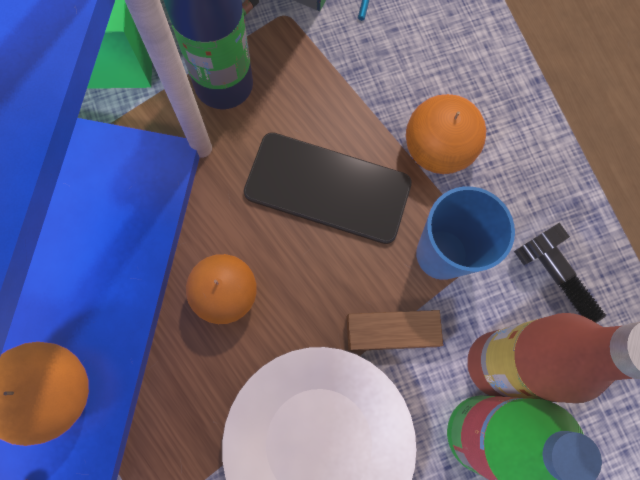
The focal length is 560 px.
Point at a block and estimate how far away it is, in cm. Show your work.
Location: (394, 330)
Endpoints: (347, 332), (441, 328)
Size in the image = sqrt((441 - 347)**2 + (332 - 328)**2) = 94 px
Physical size ~ 8.4 cm
Depth = focal length * physical size / size in the image = 560 * 8.4 / 94 = 50.0 cm
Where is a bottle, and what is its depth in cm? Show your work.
Location: (555, 359)
Endpoints: (553, 315), (553, 401)
Size in the image = 401 - 315 = 86 px
Physical size ~ 5.7 cm
Depth = focal length * physical size / size in the image = 560 * 5.7 / 86 = 37.1 cm
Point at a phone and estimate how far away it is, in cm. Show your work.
Location: (328, 188)
Endpoints: (253, 164), (403, 211)
Size in the image = sqrt((403 - 253)**2 + (211 - 164)**2) = 157 px
Physical size ~ 15.1 cm
Depth = focal length * physical size / size in the image = 560 * 15.1 / 157 = 53.9 cm
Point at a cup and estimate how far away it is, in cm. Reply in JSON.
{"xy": [465, 234], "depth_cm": 52.3}
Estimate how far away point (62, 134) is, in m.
0.27
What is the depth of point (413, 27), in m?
0.60
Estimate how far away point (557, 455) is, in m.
0.33
